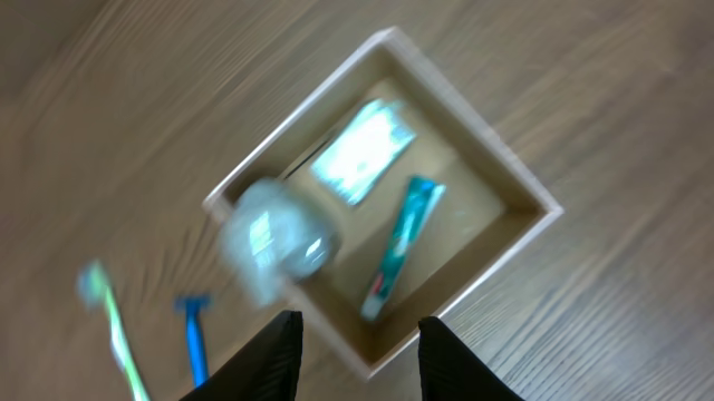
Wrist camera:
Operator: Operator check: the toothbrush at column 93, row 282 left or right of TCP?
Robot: Left.
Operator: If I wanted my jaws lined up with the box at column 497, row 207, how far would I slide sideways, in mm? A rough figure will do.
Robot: Right: 138 millimetres.
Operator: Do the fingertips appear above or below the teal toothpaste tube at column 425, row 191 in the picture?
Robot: Below.
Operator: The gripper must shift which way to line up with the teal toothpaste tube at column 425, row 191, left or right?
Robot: Right.
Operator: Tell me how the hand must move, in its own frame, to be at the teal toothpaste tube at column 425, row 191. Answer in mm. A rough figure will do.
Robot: Right: 64 millimetres; down: 72 millimetres; forward: 248 millimetres.
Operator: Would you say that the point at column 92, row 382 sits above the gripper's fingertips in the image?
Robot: No.
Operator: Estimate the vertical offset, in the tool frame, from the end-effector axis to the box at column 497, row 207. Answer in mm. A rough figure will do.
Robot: Down: 92 millimetres.
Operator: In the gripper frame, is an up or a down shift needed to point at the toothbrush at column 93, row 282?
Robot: Down.
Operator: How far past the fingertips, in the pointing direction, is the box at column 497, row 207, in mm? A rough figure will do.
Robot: 252 millimetres.
